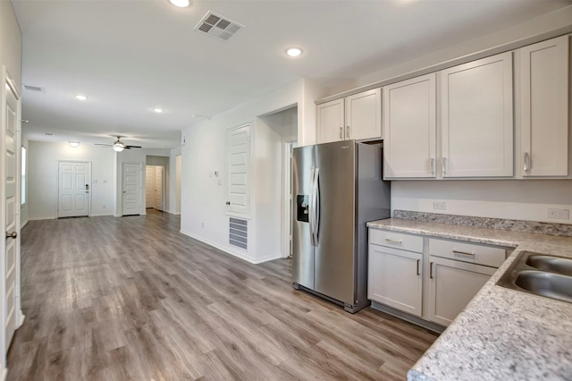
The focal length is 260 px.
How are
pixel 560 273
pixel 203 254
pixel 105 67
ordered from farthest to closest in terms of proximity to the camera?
pixel 203 254 > pixel 105 67 > pixel 560 273

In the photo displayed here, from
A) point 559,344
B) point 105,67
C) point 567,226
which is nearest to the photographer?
point 559,344

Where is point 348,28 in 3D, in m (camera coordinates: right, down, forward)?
(0.57, -1.48, 2.40)

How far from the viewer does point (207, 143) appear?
5.83m

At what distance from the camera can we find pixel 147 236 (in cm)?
655

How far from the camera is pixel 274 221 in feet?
15.4

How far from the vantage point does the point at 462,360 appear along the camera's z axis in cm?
63

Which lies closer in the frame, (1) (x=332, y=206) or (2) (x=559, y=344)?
(2) (x=559, y=344)

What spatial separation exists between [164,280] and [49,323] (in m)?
1.26

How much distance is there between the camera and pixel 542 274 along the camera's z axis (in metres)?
1.29

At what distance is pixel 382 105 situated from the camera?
2.90 meters

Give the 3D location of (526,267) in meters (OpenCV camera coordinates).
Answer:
(1.27, 0.41, 1.39)

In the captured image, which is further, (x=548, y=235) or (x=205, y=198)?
(x=205, y=198)

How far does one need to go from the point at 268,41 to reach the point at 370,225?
214 cm

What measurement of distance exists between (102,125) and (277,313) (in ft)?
20.9

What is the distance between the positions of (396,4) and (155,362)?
11.0ft

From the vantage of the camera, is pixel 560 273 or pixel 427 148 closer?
pixel 560 273

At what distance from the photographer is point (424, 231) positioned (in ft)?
7.72

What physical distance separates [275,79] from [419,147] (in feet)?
6.72

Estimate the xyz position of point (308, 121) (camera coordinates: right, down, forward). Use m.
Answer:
(0.31, -0.93, 3.54)

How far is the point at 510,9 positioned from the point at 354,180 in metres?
1.86

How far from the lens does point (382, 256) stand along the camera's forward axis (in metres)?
2.69

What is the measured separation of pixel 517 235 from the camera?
2.17 meters
